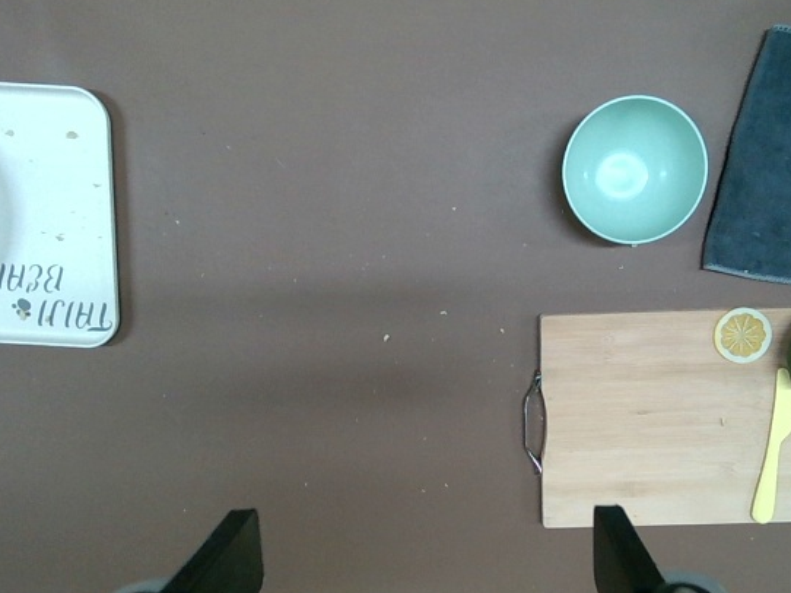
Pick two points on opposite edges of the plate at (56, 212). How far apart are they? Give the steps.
Real size ≈ 26.5 cm
Edges: (57, 86), (57, 345)
Size in pixels = 345 − 86 = 259 px
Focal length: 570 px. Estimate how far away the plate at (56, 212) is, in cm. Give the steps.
Distance from the camera = focal length × real size / size in pixels = 570 × 26.5 / 259 = 58.3 cm
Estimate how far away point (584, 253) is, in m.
0.577
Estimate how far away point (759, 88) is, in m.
0.541
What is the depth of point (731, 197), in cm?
55.9
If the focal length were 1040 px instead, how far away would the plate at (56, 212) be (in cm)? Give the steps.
Distance from the camera = focal length × real size / size in pixels = 1040 × 26.5 / 259 = 106.4 cm
